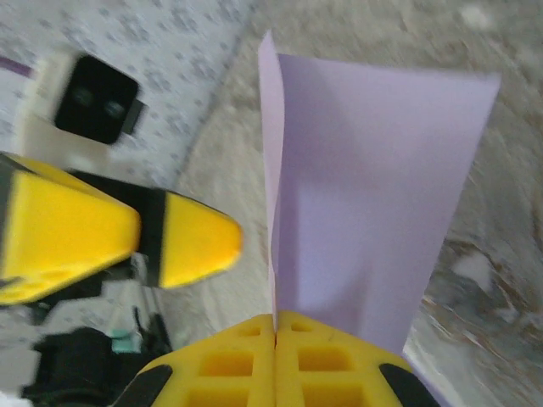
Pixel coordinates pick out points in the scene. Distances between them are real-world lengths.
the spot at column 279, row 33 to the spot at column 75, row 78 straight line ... 377 mm
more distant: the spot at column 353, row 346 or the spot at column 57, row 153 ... the spot at column 57, row 153
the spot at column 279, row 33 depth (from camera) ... 478 mm
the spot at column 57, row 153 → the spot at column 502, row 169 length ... 249 mm
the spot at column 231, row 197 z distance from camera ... 446 mm
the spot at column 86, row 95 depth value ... 174 mm
